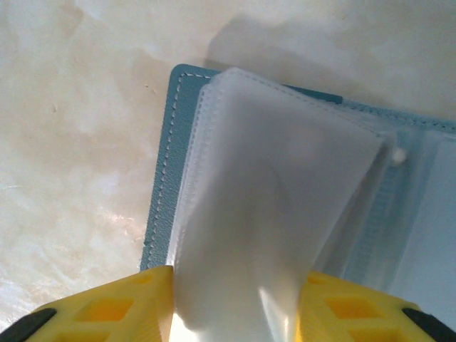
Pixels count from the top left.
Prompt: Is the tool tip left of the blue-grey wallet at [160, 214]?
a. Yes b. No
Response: b. No

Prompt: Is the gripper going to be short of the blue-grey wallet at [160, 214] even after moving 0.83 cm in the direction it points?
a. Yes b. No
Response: a. Yes

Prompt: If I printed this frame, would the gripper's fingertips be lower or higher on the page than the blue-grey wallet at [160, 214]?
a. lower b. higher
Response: a. lower

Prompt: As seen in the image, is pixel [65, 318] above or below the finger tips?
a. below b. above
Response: a. below

